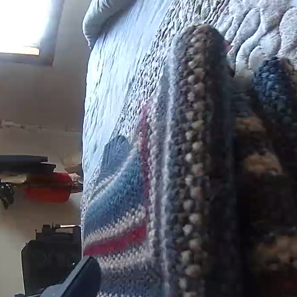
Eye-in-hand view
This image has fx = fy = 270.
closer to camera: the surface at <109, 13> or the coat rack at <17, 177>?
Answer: The nearer one is the surface at <109, 13>.
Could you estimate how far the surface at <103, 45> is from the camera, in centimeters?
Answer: About 110.7 cm.
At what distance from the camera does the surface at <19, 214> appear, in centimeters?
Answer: The camera is 218.7 cm from the surface at <19, 214>.
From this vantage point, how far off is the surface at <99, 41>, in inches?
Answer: It's about 47.1 in away.
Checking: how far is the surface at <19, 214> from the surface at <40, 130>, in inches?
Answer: About 34.2 in, straight-line.
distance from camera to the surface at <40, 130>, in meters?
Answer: I'd estimate 2.584 m.
